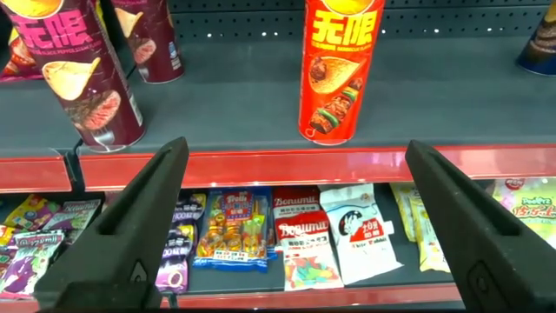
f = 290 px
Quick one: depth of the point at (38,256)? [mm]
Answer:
665 mm.
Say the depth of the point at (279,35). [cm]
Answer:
50.3 cm.
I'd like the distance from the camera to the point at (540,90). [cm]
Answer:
39.1 cm.
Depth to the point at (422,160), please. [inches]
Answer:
4.4 in.
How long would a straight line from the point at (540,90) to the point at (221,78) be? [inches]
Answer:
17.6 in.
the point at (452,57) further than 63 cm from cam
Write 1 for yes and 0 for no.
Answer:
0
